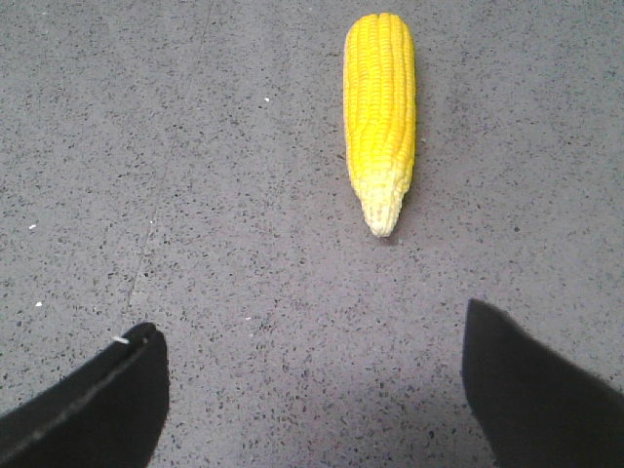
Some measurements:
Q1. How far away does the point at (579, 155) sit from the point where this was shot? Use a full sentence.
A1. The distance between the camera and the point at (579, 155) comes out to 0.339m.

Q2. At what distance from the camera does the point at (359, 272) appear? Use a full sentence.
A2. The distance from the camera to the point at (359, 272) is 0.296m.

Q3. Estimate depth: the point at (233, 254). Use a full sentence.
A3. Relative to the camera, the point at (233, 254) sits at a depth of 0.305m.

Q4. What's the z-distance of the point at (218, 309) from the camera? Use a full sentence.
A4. The point at (218, 309) has a depth from the camera of 0.285m.

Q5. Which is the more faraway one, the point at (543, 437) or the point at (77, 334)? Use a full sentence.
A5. Of the point at (543, 437) and the point at (77, 334), the camera is farther from the point at (77, 334).

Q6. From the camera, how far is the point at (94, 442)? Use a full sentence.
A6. The distance between the camera and the point at (94, 442) comes out to 0.081m.

